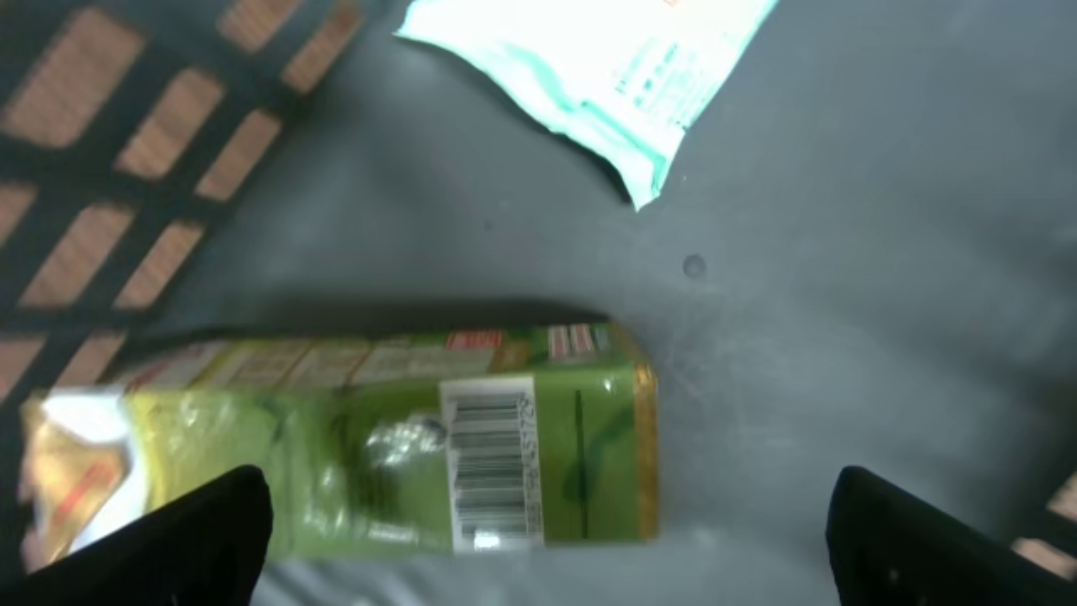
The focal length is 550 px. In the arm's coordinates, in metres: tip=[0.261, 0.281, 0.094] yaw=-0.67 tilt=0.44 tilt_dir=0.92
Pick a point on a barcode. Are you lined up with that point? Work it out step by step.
Barcode: pixel (488, 404)
Going straight down, the gripper lands at: (537, 464)
Error right in the image ≈ -0.010 m
Error up in the image ≈ 0.013 m
Image right, in the arm's axes = (cos(yaw), sin(yaw)) = (cos(-0.67), sin(-0.67)) = (0.784, -0.621)
Image up, in the arm's axes = (-sin(yaw), cos(yaw)) = (0.621, 0.784)
Move = error right × image right + error up × image up = -0.010 × (0.784, -0.621) + 0.013 × (0.621, 0.784) = (0.000, 0.016) m
New position = tip + move = (0.261, 0.281) + (0.000, 0.016) = (0.261, 0.297) m
Length of the move = √(0.000² + 0.016²) = 0.016 m
Lined up (within 0.02 m)? 0.016 < 0.02, so yes
